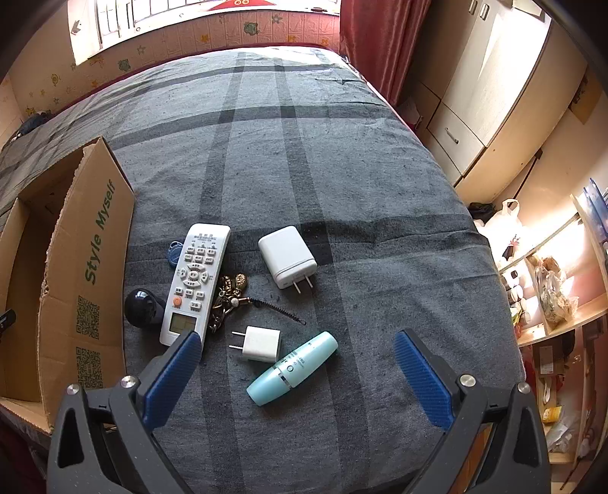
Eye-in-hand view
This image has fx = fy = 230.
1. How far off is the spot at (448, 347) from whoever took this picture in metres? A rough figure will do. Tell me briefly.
I'd estimate 0.20 meters.
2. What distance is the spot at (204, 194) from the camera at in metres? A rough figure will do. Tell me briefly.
Roughly 0.27 meters from the viewpoint.
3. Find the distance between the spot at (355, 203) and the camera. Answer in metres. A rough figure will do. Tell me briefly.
0.28 meters or so.
